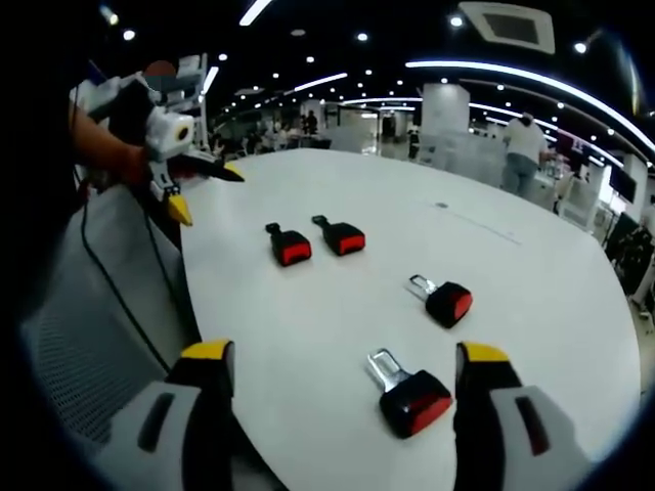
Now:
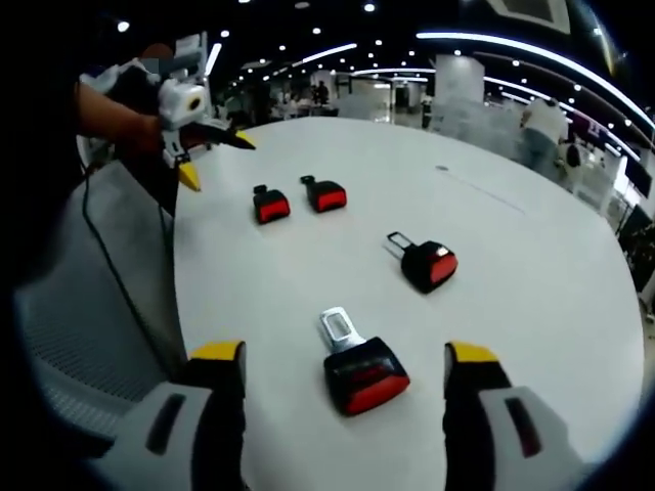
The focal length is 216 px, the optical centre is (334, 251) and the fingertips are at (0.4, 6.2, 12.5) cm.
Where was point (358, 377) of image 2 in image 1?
[412, 405]
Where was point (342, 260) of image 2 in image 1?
[372, 303]
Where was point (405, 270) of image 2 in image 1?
[430, 309]
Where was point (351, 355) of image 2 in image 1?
[404, 388]
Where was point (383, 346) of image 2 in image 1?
[430, 377]
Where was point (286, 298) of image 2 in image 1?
[326, 341]
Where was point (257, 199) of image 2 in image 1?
[277, 241]
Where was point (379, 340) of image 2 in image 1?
[425, 372]
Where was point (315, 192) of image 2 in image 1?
[333, 235]
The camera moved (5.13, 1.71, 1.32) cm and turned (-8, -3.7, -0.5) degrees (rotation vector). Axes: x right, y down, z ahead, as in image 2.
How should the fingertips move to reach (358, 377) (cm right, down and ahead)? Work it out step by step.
Same point in image 1: (412, 405)
Lens distortion: too large to triangulate
Depth by eye: about 11.8 cm
Right of the camera: about 1.5 cm
Down from the camera: about 7.9 cm
Offset = (right, down, depth) - fingertips = (1.5, 7.9, 11.8) - (0.4, 6.2, 12.5) = (1.1, 1.7, -0.7) cm
Between the fingers? maybe
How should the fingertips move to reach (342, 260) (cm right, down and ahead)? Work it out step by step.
Same point in image 1: (372, 303)
Lens distortion: small
Without the rotation = (372, 303) rotated by (8, 3.7, 0.5) degrees = (385, 273)
Parallax in x = 385 - 342 = 43 px
Pixels from centre = 385 - 334 = 51 px
Depth = (focal length * move right - pixels from centre * move ahead) / parallax = (216 * 5.13 - 51 * 1.32) / 43 = (1108.08 - 67.32) / 43 = 1040.76 / 43 = 24.2 cm
Right of the camera = (x - centre x) * depth / focal length = (342 - 334) * 24.2 / 216 = 0.9 cm
Down from the camera = (y - centre y) * depth / focal length = (260 - 251) * 24.2 / 216 = 1.0 cm
Offset = (right, down, depth) - fingertips = (0.9, 1.0, 24.2) - (0.4, 6.2, 12.5) = (0.5, -5.2, 11.7) cm
Between the fingers? no
